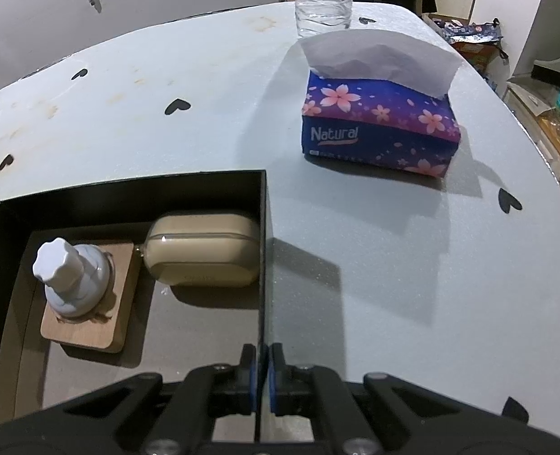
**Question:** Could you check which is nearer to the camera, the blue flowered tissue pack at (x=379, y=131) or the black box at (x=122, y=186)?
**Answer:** black box

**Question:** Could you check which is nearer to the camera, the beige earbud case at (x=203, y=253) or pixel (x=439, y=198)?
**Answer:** beige earbud case at (x=203, y=253)

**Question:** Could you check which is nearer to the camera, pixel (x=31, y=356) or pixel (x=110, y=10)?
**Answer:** pixel (x=31, y=356)

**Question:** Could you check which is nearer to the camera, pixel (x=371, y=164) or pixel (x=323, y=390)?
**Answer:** pixel (x=323, y=390)

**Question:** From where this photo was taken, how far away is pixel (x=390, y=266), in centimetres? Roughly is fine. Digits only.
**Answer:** 21

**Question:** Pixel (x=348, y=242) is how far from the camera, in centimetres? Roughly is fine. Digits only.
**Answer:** 22

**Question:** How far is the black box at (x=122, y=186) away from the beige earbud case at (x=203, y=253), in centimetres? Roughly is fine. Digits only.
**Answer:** 6

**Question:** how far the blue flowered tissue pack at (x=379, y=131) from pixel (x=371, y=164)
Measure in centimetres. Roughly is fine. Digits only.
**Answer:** 3

